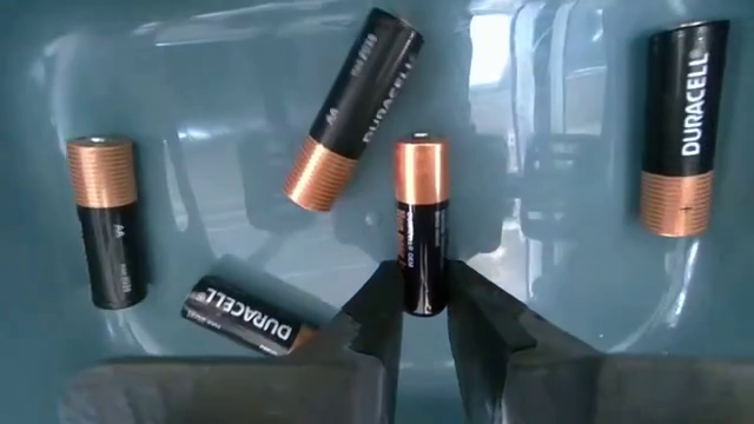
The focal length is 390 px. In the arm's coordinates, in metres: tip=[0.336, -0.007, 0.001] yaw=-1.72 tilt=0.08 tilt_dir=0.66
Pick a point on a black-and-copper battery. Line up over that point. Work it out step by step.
Black-and-copper battery: at (378, 65)
Going straight down, the gripper lands at: (419, 280)
Gap right in the image: about -0.012 m
Gap up in the image: about 0.057 m
Image right, in the arm's axes = (cos(yaw), sin(yaw)) = (cos(-1.72), sin(-1.72)) = (-0.149, -0.989)
Image up, in the arm's axes = (-sin(yaw), cos(yaw)) = (0.989, -0.149)
Move = gap right * image right + gap up * image up = -0.012 * (-0.149, -0.989) + 0.057 * (0.989, -0.149) = (0.058, 0.003) m
New position = tip + move = (0.336, -0.007) + (0.058, 0.003) = (0.394, -0.004) m
Length of the move = sqrt(0.058^2 + 0.003^2) = 0.058 m
Lined up before moving (within 0.02 m)? 0.058 >= 0.02, so no
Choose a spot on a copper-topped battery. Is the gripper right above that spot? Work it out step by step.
Copper-topped battery: at (100, 157)
Going straight down, the gripper lands at: (419, 280)
Gap right in the image: about -0.083 m
Gap up in the image: about 0.035 m
Image right, in the arm's axes = (cos(yaw), sin(yaw)) = (cos(-1.72), sin(-1.72)) = (-0.149, -0.989)
Image up, in the arm's axes = (-sin(yaw), cos(yaw)) = (0.989, -0.149)
Move = gap right * image right + gap up * image up = -0.083 * (-0.149, -0.989) + 0.035 * (0.989, -0.149) = (0.047, 0.077) m
New position = tip + move = (0.336, -0.007) + (0.047, 0.077) = (0.383, 0.070) m
Length of the move = sqrt(0.047^2 + 0.077^2) = 0.090 m
Lined up (within 0.02 m)? 0.090 >= 0.02, so no
